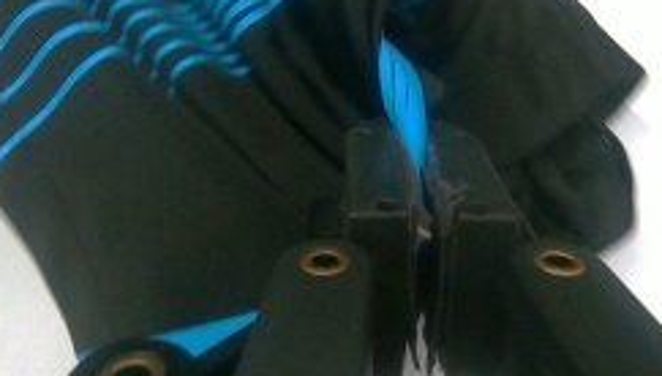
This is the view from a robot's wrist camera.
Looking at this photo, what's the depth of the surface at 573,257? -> Roughly 7.1 cm
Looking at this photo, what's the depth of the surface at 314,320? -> Roughly 6.2 cm
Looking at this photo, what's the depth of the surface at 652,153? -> Roughly 24.7 cm
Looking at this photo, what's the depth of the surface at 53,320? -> Roughly 18.4 cm
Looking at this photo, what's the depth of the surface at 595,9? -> Roughly 30.0 cm
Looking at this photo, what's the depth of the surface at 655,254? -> Roughly 21.8 cm
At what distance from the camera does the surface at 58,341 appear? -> Roughly 18.1 cm
